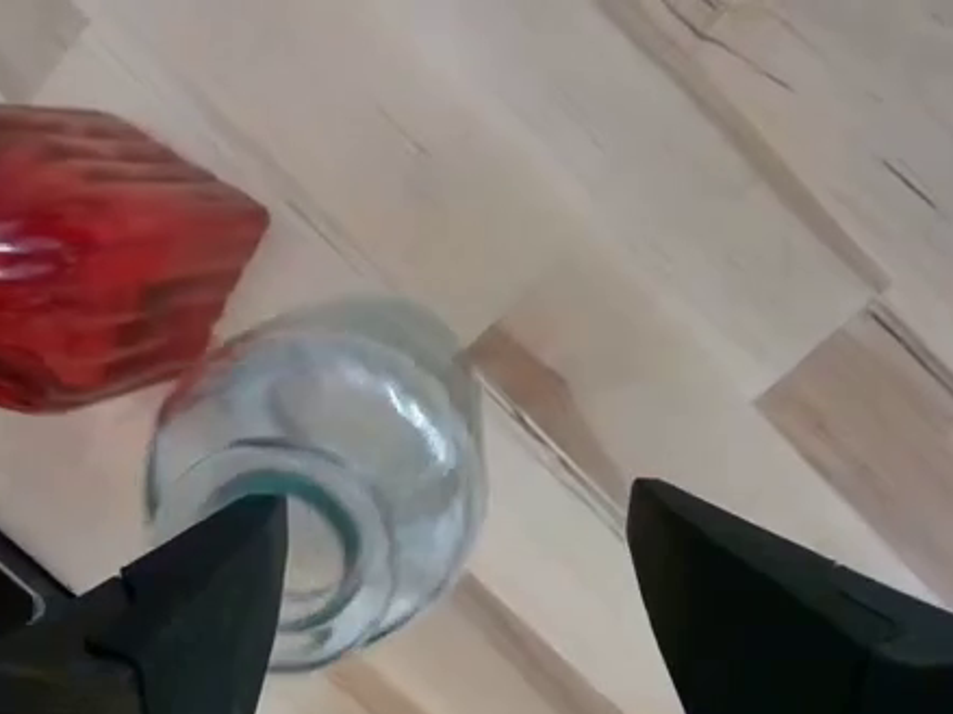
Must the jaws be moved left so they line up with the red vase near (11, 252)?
Yes.
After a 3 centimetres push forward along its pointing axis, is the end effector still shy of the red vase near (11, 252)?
No.
